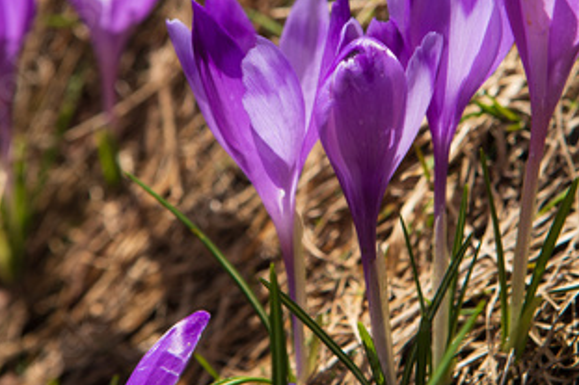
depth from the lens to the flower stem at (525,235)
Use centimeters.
Approx. 31.4 centimeters

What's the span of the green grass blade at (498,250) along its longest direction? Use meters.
Approx. 0.046 meters

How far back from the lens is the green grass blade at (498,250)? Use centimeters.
Approx. 31.4 centimeters

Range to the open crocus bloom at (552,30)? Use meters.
Approx. 0.301 meters

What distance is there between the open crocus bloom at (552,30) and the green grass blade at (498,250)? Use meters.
Approx. 0.055 meters

